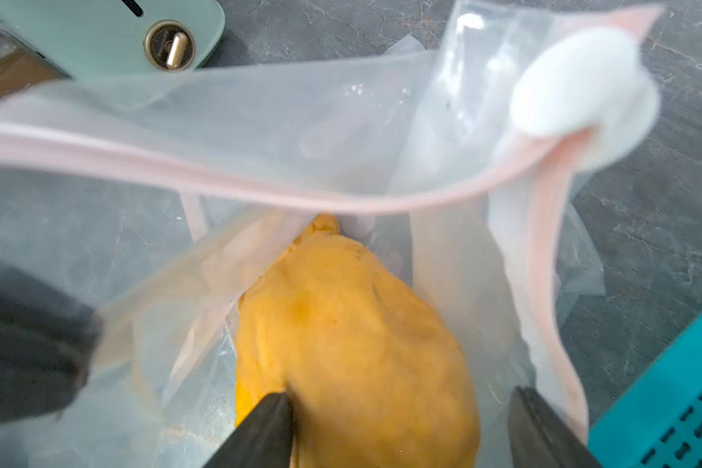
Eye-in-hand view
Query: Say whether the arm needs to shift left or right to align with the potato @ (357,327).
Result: left
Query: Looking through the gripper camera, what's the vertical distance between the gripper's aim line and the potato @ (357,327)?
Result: up by 20 mm
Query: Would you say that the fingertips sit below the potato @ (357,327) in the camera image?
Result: yes
